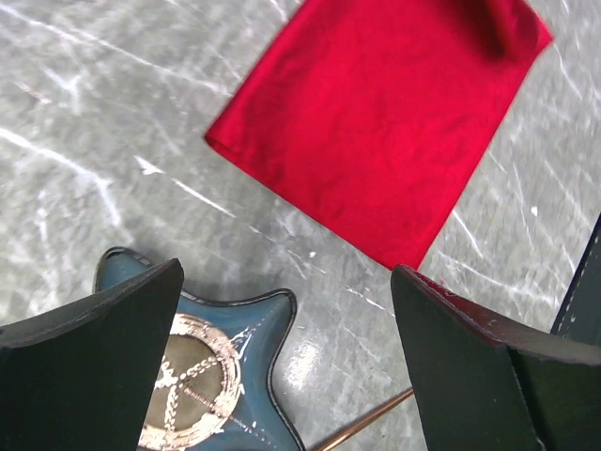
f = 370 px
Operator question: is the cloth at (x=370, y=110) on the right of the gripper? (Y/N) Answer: Y
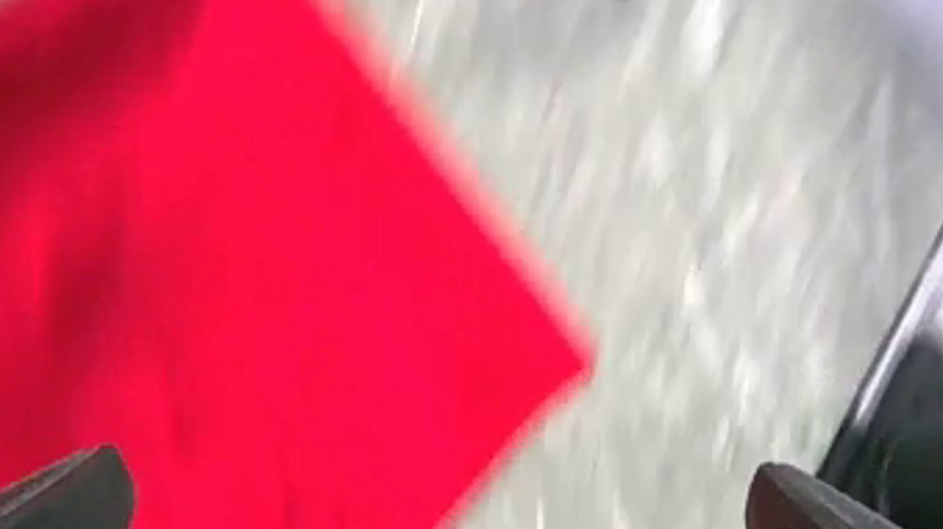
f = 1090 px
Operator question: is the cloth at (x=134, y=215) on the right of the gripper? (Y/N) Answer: N
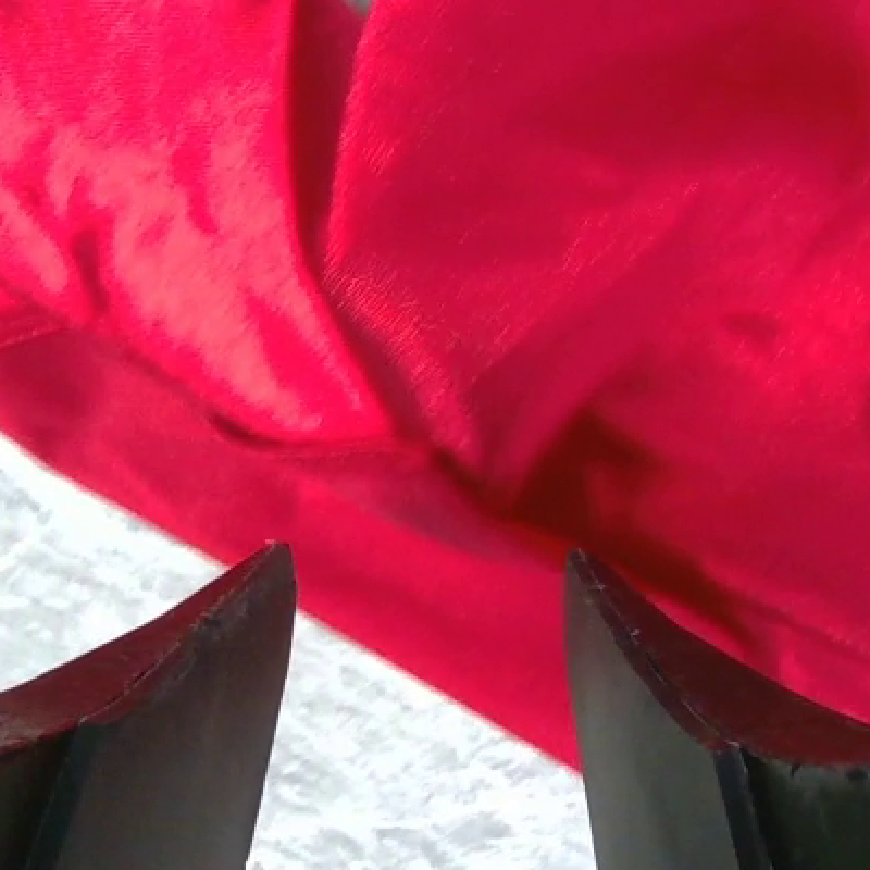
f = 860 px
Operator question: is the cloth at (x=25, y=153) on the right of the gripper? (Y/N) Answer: N
